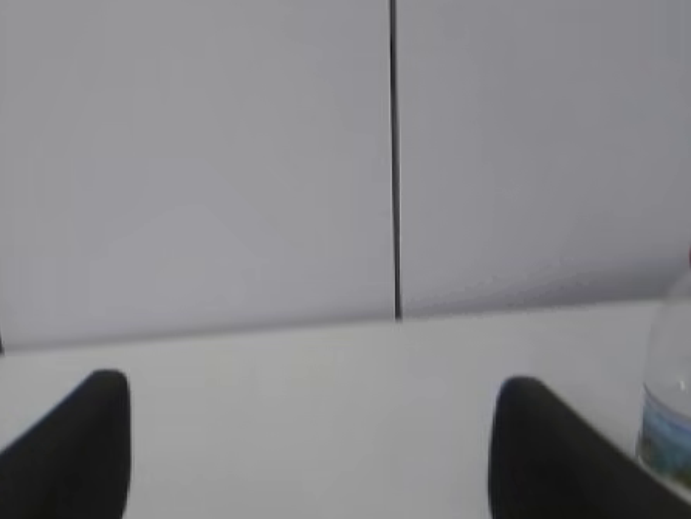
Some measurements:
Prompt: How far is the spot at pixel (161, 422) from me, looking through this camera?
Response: The distance between the lens and the spot at pixel (161, 422) is 64.7 centimetres.

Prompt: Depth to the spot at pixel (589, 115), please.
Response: In camera coordinates, the spot at pixel (589, 115) has a depth of 72.8 centimetres.

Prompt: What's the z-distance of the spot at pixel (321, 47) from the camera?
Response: The distance between the lens and the spot at pixel (321, 47) is 67.3 centimetres.

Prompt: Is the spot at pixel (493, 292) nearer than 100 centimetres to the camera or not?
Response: yes

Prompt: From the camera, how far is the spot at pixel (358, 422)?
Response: The spot at pixel (358, 422) appears at a camera distance of 64.4 centimetres.

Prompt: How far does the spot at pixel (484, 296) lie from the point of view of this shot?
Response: Seen from the camera, the spot at pixel (484, 296) lies at a depth of 80.1 centimetres.

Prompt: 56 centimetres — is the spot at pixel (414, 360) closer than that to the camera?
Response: no

